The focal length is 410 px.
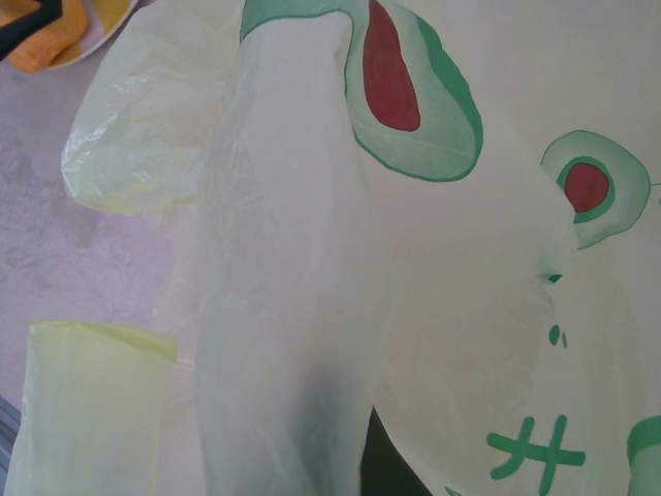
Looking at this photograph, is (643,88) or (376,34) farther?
(376,34)

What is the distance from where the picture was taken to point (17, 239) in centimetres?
38.8

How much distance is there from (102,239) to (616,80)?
1.231 ft

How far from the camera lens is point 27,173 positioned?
1.258 feet

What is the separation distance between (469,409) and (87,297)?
12.46 inches

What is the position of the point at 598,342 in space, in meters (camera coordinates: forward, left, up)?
(0.218, -0.146, -0.052)

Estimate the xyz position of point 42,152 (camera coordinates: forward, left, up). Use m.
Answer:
(0.376, 0.266, 0.087)

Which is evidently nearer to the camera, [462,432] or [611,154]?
[611,154]

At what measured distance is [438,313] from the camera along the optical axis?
0.240m

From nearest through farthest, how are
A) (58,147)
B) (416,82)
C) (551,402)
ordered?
(551,402) → (416,82) → (58,147)

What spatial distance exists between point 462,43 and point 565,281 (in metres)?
0.149

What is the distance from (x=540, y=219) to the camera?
0.741ft

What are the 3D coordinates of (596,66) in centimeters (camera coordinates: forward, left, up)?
(21.1, -14.0, 9.4)

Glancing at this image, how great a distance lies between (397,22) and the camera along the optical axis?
25.2 cm

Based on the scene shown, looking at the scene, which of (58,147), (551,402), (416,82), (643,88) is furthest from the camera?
(58,147)

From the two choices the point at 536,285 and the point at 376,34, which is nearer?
the point at 536,285

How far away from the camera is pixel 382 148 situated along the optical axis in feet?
0.837

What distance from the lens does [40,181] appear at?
376mm

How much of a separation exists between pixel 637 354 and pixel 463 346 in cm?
8.6

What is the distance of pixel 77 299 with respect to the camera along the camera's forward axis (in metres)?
0.354

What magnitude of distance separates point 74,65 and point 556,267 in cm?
41.8

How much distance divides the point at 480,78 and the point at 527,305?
0.134 metres

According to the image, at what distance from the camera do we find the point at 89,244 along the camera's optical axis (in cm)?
35.0
